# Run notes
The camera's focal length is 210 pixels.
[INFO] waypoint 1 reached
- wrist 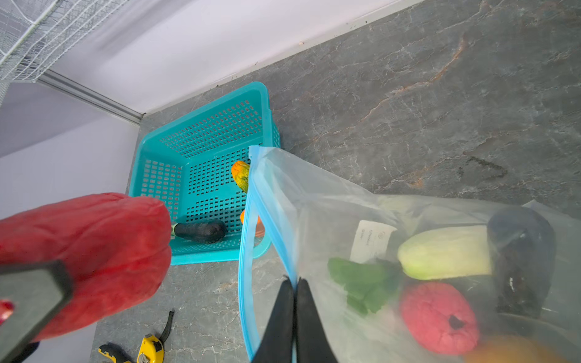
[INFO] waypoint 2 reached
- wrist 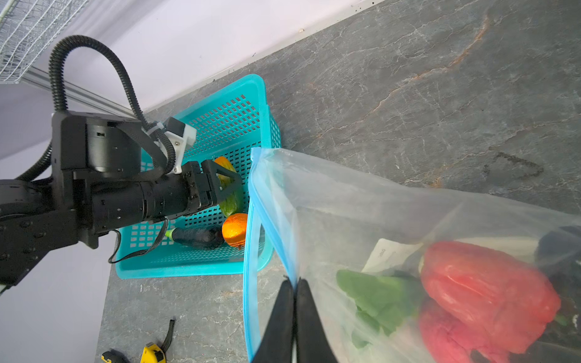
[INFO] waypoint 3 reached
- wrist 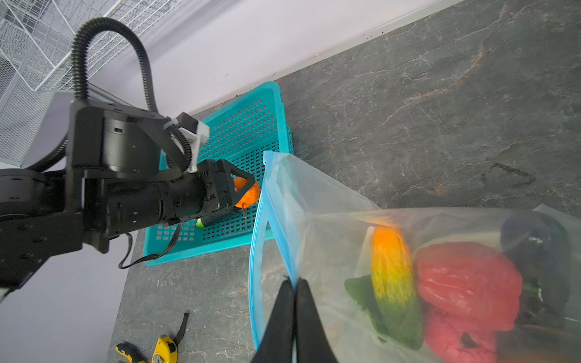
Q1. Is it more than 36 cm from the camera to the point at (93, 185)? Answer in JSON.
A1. {"value": false}

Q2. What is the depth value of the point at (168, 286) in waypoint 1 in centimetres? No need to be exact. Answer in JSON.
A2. {"value_cm": 49}

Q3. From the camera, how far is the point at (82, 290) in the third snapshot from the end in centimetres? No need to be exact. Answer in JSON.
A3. {"value_cm": 10}

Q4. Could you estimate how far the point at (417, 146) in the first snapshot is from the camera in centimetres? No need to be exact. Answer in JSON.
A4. {"value_cm": 31}

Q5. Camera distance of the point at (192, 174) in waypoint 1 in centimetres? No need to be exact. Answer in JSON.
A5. {"value_cm": 53}

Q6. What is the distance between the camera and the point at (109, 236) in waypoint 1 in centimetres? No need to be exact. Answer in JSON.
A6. {"value_cm": 11}

